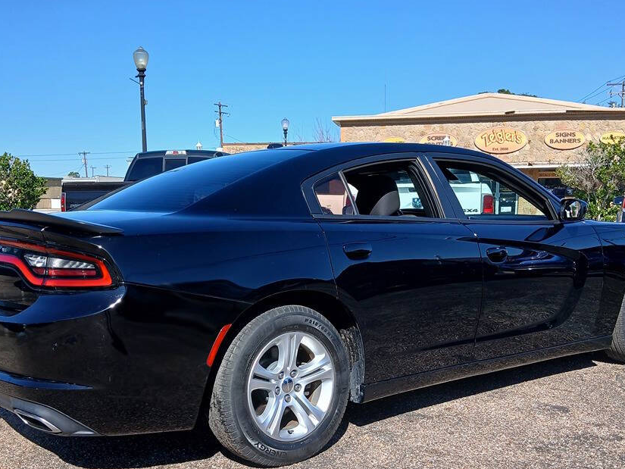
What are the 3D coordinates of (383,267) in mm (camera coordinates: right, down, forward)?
(346, 164, 3522)

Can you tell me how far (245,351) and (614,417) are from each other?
215 centimetres

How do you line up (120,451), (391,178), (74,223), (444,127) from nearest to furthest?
1. (74,223)
2. (120,451)
3. (391,178)
4. (444,127)

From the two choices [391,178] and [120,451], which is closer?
[120,451]

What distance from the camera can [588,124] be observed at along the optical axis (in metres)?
29.7

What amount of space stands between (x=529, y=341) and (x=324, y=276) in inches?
63.4

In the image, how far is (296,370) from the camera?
3242mm

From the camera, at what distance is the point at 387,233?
363 centimetres

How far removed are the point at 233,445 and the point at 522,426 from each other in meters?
1.57

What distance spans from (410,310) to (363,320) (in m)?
0.30

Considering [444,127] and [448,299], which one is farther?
[444,127]

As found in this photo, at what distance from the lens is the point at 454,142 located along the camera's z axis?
30520 millimetres

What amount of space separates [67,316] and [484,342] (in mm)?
2302

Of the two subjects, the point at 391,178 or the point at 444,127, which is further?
the point at 444,127

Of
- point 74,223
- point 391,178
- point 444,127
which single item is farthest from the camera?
point 444,127

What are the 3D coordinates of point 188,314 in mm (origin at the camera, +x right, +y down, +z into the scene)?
(-499, 320, 2885)

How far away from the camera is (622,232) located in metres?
5.00

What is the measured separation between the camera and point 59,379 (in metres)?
2.74

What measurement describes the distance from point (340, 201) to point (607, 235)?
2195 millimetres

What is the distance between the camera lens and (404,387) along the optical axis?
3.67 meters

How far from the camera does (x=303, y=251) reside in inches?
129

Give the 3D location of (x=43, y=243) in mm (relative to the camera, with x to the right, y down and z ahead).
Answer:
(-1077, 37, 2881)

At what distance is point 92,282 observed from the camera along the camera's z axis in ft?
9.13
